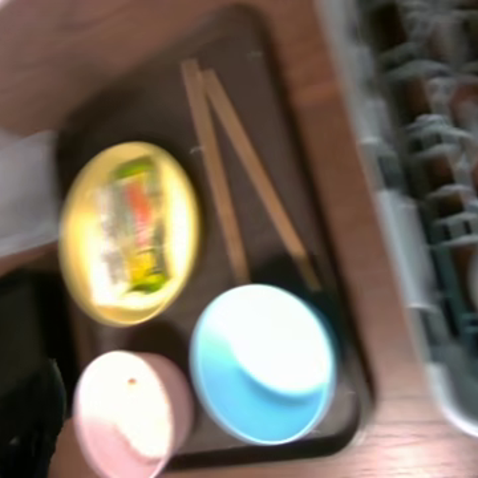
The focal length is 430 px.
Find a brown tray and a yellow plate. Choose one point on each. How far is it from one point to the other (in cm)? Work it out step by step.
Brown tray: at (140, 112), depth ~ 46.0 cm
Yellow plate: at (136, 307), depth ~ 44.4 cm
Difference across the image ~ 20.6 cm
Depth difference = 46.0 - 44.4 = 1.6 cm
Straight-line distance = sqrt(difference across the image**2 + depth difference**2) = sqrt(20.6**2 + 1.6**2) = 20.7 cm
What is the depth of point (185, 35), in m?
0.42
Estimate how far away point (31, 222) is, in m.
0.53
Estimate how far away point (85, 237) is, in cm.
48.7
